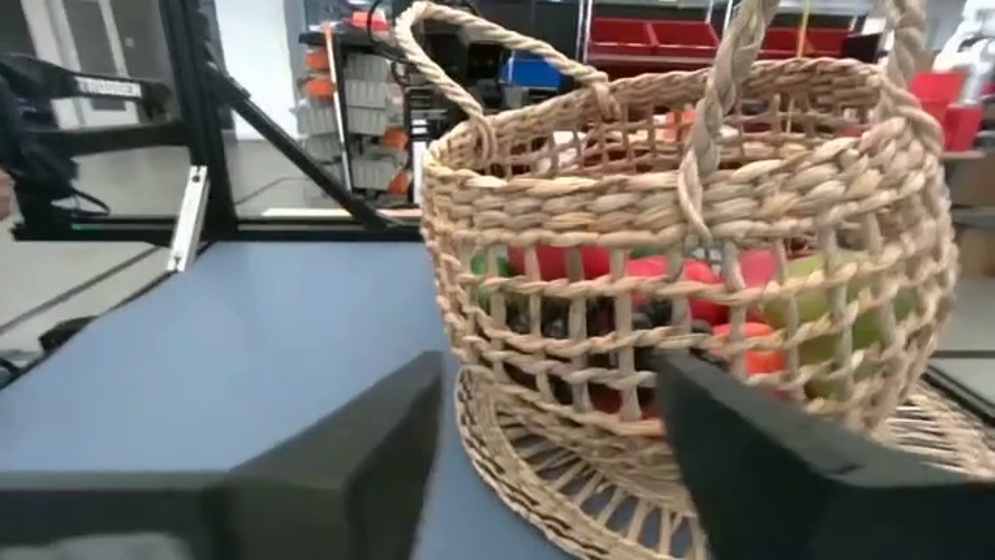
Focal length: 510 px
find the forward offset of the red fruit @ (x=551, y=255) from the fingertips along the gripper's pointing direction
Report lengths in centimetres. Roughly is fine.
13 cm

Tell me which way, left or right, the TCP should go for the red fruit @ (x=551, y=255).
Right

